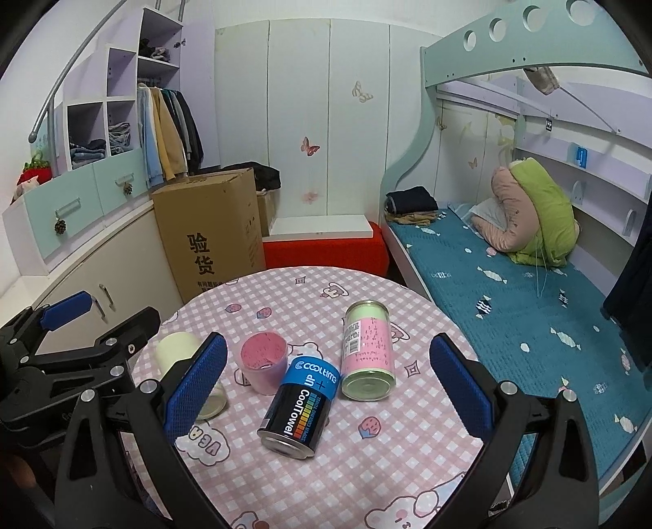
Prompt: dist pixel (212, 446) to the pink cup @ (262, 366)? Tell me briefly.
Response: Roughly 13.1 cm.

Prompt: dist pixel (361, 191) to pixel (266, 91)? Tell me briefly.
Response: Roughly 95.3 cm.

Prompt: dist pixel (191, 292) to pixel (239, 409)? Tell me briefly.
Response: Roughly 112.1 cm.

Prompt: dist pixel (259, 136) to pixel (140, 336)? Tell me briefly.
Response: Roughly 165.6 cm.

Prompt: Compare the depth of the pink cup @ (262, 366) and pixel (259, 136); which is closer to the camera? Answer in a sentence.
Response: The pink cup @ (262, 366) is closer.

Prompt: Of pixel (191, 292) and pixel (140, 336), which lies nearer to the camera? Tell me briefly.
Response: Looks like pixel (140, 336).

